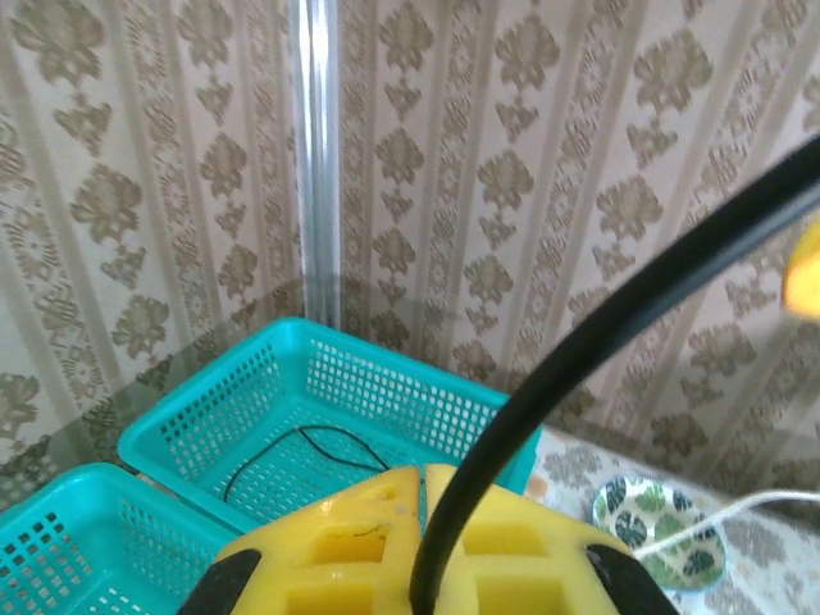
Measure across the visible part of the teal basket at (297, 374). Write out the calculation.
Actual size: about 31.5 cm
Edge pixels: (133, 467), (438, 370)
Size in pixels = sqrt((438 - 133)^2 + (467 - 370)^2) = 320 px
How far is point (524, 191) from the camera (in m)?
0.58
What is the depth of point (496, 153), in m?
0.57
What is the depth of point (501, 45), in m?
0.52
